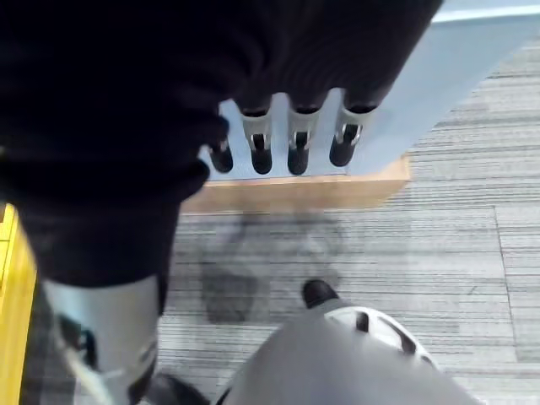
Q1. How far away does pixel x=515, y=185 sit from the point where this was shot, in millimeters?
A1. approximately 560 millimeters

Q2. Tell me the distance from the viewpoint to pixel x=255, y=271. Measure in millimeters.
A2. approximately 620 millimeters

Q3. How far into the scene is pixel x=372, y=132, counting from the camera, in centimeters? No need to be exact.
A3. approximately 29 centimeters

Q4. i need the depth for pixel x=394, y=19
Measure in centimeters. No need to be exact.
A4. approximately 7 centimeters

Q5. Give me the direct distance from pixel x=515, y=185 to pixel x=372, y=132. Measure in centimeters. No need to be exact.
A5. approximately 50 centimeters

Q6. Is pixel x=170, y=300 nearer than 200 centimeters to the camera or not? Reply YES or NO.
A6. YES

